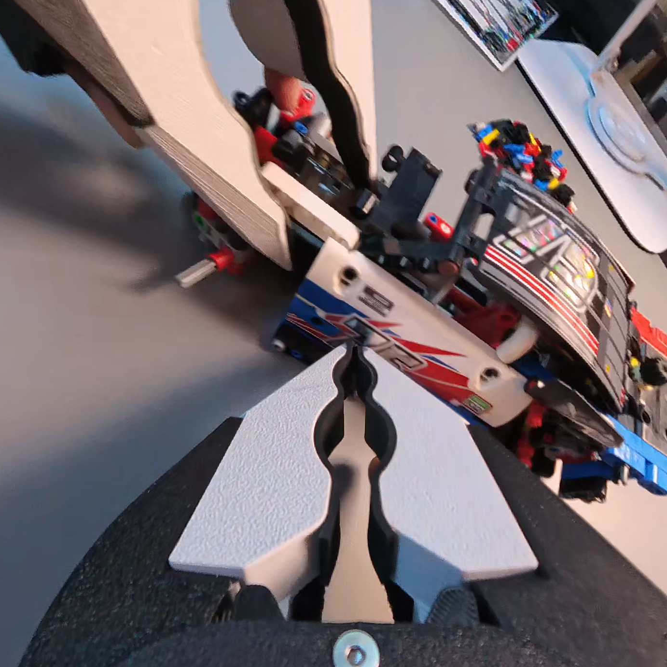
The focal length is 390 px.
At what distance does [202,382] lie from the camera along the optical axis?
0.148m

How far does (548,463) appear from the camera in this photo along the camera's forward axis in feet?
0.528

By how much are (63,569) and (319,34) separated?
17.4 cm

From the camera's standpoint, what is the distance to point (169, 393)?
0.465ft

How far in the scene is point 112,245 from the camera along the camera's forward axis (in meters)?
0.159

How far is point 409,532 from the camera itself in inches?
2.53

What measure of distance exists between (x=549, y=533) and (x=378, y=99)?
0.879 feet

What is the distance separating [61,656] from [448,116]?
327 millimetres

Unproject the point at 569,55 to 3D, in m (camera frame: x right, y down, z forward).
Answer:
(0.237, -0.270, 0.411)

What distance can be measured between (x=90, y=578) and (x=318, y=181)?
0.148 m

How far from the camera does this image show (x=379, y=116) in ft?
0.842

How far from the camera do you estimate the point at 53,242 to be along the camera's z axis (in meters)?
0.151

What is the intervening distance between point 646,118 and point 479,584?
577mm

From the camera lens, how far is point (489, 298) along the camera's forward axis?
15.0cm

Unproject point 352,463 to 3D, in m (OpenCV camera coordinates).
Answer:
(0.009, 0.055, 0.154)

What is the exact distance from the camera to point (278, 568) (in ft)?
0.203

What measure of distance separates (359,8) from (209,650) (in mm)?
162

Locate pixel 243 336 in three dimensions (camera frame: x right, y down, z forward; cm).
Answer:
(-3.5, 0.3, 16.2)
